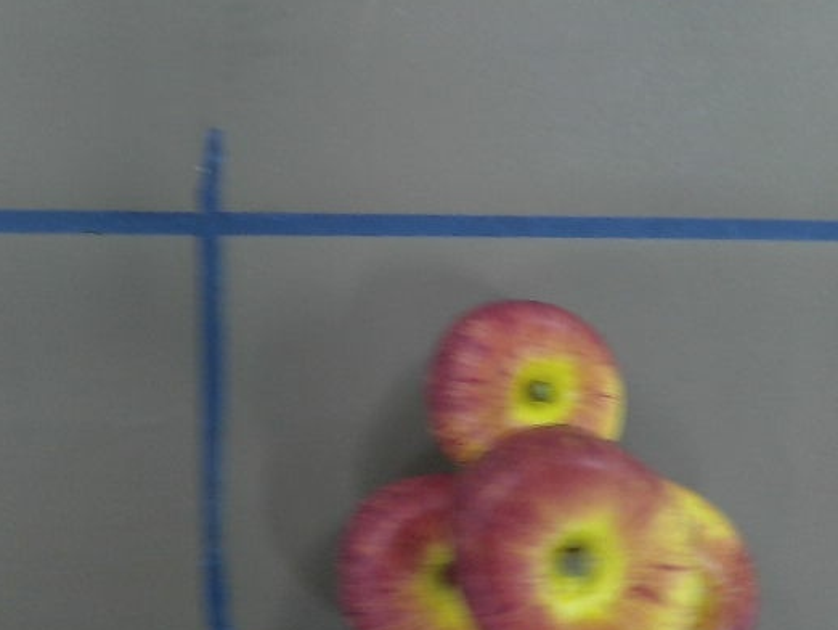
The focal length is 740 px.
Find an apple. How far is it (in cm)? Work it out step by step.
Position in the image: (517, 364)
Opposite edges: (428, 390), (615, 361)
Apparent size = √((615 − 428)² + (390 − 361)²) = 189 px
Actual size ≈ 8.0 cm
Depth = focal length × actual size / apparent size = 740 × 8.0 / 189 = 31.3 cm
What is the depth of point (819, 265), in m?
0.361
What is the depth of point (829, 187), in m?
0.367
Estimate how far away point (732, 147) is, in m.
0.366
